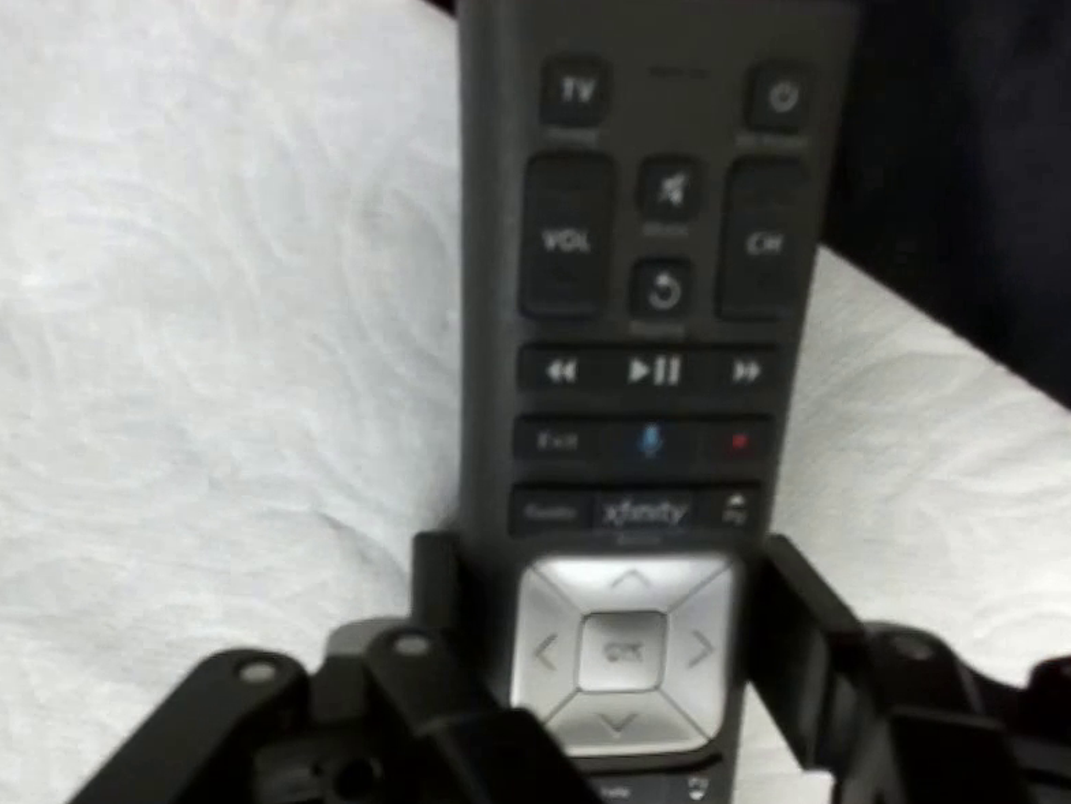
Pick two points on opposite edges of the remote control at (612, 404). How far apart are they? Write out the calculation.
Physical span ~ 4.8 cm
Opposite edges: (463, 404), (788, 405)
Apparent span = sqrt((788 - 463)**2 + (405 - 404)**2) = 325 px
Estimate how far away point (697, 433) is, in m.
0.147
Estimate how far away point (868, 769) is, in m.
0.106
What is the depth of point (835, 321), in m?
0.162
